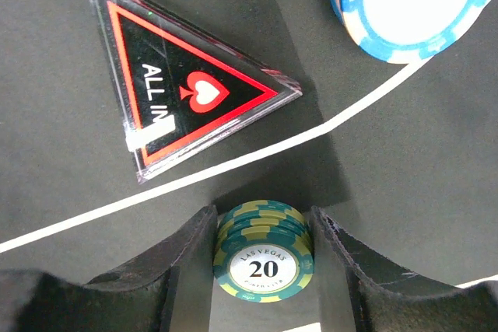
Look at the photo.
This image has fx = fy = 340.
Give the lateral move that would center the gripper on the dark red-marked triangle at x=196, y=91. Give it in cm. Roughly is fine. Format: JSON Positive means right.
=> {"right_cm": -2}
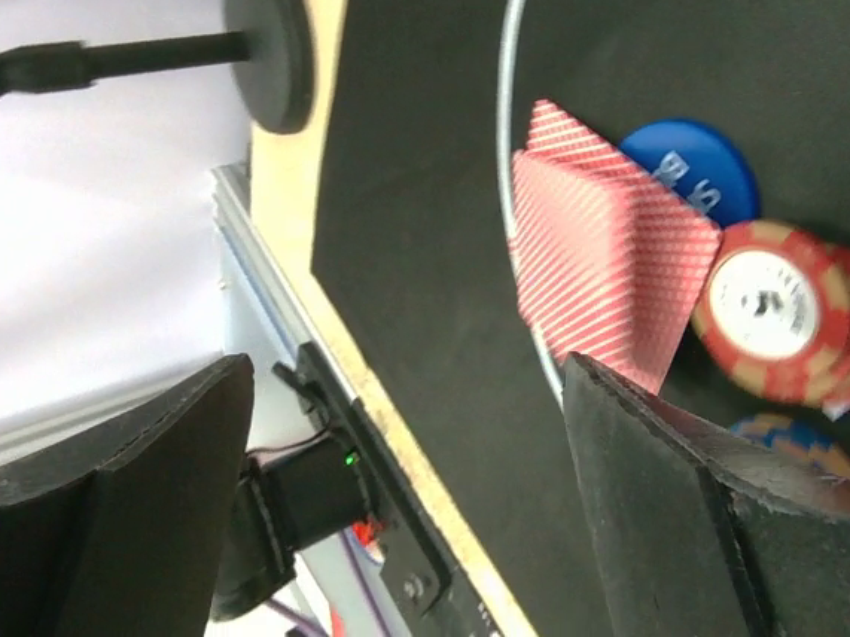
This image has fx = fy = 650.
Give the lateral move that would center the gripper on the blue chip at x=688, y=157. Give it in cm. Roughly is fine. Format: JSON Count right as positive.
=> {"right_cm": 8}
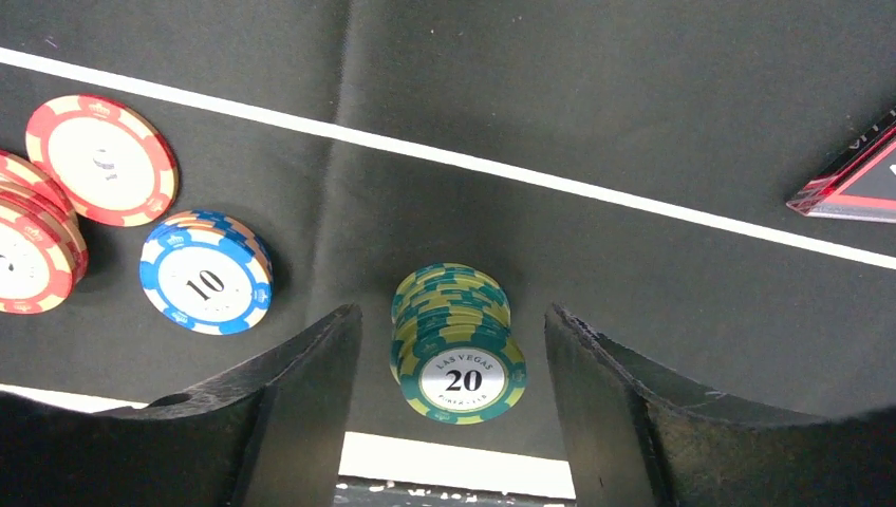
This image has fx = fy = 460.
Give the lateral move that would center the gripper on the dark red-marked triangle at x=851, y=192. Give it in cm. Roughly is fine. Format: JSON Count right as positive.
=> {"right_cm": 13}
